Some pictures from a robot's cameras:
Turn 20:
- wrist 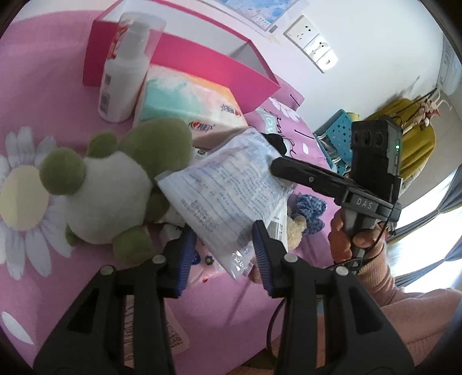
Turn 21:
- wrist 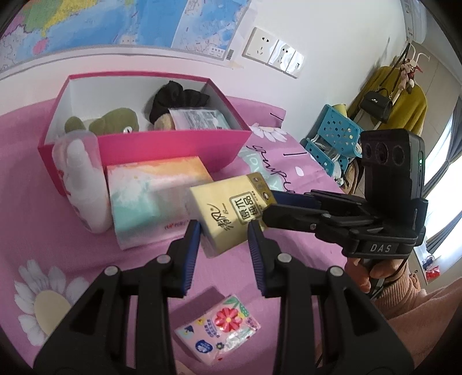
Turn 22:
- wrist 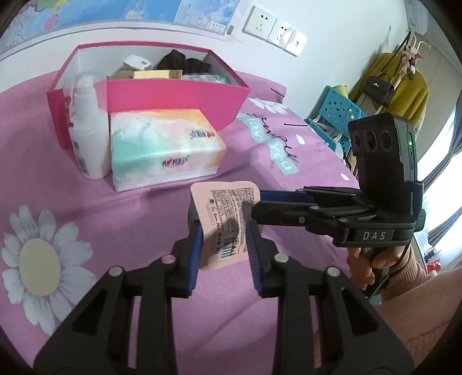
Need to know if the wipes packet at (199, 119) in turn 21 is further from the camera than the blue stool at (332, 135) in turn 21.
No.

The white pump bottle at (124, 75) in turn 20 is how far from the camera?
11.9 centimetres or so.

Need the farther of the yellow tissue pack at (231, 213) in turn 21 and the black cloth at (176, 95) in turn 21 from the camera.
The black cloth is further away.

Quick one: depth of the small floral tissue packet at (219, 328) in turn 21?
I'd say 12.5 centimetres.

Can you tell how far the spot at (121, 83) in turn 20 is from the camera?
Around 12.4 centimetres.

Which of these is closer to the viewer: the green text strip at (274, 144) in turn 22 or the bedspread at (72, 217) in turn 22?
The bedspread sits closer.

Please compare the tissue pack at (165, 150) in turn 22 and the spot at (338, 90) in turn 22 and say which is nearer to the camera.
The tissue pack at (165, 150) in turn 22, by the look of it.

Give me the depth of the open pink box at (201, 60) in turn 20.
Roughly 17.9 centimetres.

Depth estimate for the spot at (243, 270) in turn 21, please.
It's about 20.6 centimetres away.

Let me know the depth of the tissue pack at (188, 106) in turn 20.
Close to 15.6 centimetres.

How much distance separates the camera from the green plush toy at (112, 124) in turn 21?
Somewhere near 20.8 centimetres.

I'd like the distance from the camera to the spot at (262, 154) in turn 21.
The depth is 38.4 centimetres.

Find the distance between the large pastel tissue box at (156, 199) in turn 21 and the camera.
It's 16.5 centimetres away.

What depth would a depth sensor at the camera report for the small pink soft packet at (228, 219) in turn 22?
It's roughly 12.7 centimetres from the lens.

